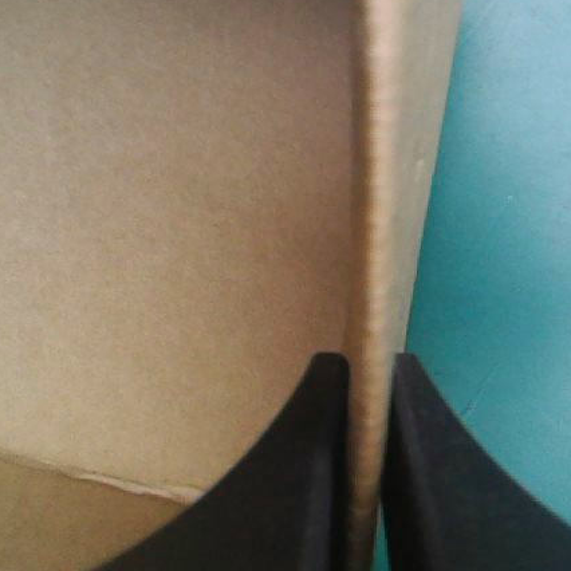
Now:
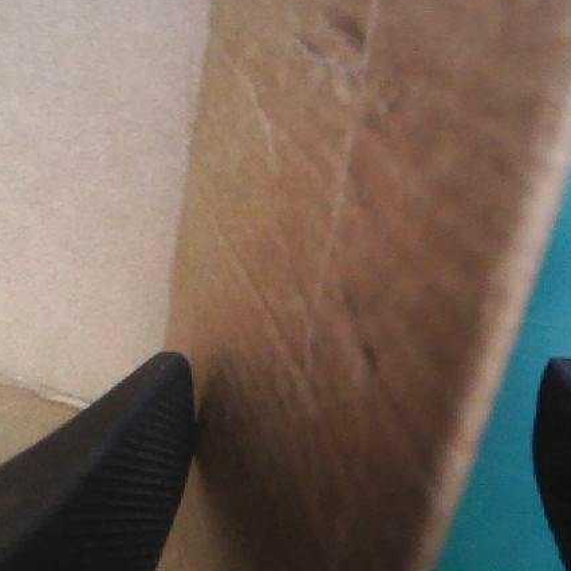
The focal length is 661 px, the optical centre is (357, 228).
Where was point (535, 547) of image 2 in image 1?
out of view
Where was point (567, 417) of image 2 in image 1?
on the gripper
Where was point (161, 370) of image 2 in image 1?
on the gripper
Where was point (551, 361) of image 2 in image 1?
on the gripper
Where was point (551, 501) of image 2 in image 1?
on the gripper
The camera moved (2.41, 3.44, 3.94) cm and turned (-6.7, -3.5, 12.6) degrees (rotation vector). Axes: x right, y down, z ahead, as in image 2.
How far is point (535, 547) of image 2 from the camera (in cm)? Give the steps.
In image 1: out of view, so can't triangulate
Estimated depth ≈ 18.2 cm
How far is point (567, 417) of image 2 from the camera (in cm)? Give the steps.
In image 1: it moves with the camera, so can't triangulate
Estimated depth ≈ 10.5 cm
